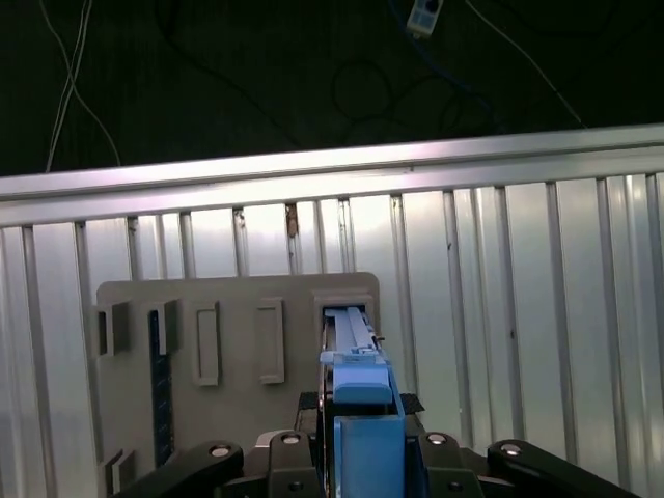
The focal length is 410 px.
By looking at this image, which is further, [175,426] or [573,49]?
[573,49]

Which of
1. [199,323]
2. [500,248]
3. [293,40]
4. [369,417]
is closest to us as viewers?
[369,417]

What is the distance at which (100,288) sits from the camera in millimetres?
304

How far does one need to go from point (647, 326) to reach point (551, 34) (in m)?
1.136

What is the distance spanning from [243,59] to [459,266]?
104.5cm

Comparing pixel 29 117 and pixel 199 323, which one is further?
pixel 29 117

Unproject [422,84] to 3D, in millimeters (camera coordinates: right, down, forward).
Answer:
(260, -472, 1145)

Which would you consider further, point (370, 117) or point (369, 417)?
point (370, 117)

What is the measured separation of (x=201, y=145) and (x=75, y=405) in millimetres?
951

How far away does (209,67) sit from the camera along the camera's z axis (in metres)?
1.140

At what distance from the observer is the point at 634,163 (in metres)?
0.313

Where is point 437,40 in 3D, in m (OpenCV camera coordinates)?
(0.301, -0.594, 1.142)

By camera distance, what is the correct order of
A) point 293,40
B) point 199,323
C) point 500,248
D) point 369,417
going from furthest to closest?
point 293,40 → point 500,248 → point 199,323 → point 369,417

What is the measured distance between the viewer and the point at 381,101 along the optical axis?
1.146 m

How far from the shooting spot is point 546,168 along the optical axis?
31.2cm

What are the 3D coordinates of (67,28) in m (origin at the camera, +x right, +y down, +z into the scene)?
(-0.733, -0.631, 1.141)

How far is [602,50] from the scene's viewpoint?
1.153 m

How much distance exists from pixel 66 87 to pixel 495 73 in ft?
3.948

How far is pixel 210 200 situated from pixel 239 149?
2.923ft

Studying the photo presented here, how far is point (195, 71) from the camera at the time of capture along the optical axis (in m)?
1.140

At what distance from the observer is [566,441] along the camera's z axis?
1.031 ft

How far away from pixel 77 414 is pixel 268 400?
0.147 meters

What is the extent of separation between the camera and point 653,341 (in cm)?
31.4
